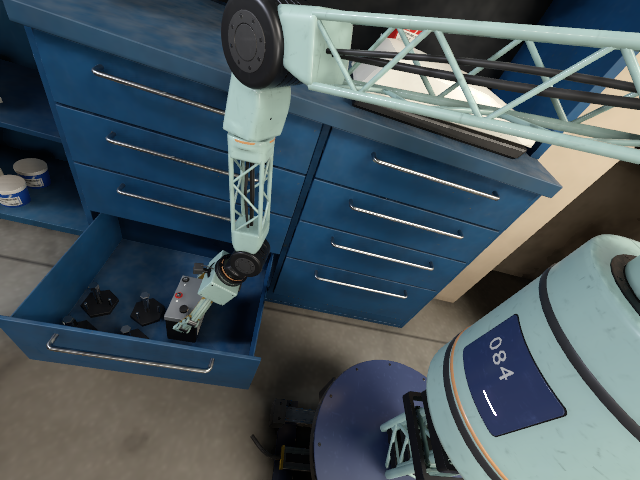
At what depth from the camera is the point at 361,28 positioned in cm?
99.8

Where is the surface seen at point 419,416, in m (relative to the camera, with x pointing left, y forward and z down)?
(-0.225, 0.670, 0.400)

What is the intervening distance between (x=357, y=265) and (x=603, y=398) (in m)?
0.783

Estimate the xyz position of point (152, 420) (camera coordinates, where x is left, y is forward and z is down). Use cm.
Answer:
(49.6, 87.6, 53.5)

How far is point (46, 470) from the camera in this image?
0.745 metres

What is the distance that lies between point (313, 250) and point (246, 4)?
71.3 centimetres

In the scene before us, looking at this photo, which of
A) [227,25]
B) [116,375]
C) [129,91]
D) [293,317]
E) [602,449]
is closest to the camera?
[602,449]

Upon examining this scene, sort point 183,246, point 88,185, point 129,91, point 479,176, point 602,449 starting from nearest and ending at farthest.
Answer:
1. point 602,449
2. point 129,91
3. point 479,176
4. point 88,185
5. point 183,246

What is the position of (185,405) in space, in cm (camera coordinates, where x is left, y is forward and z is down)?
(42.1, 92.6, 51.8)

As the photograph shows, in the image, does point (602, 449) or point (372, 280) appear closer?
point (602, 449)

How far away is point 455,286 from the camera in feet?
4.908

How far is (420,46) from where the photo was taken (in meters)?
1.028

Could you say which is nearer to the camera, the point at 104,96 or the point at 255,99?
the point at 255,99

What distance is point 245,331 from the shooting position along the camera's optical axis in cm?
104.3

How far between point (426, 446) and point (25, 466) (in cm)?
97.7

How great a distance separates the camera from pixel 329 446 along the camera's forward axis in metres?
0.742

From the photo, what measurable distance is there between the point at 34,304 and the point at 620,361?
43.91 inches

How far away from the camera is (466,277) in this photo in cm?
144.2

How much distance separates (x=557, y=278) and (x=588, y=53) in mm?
778

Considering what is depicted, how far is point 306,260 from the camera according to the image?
3.437ft

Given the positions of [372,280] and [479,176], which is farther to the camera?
[372,280]

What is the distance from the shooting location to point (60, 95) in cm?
67.2

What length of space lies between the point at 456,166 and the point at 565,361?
0.535 metres
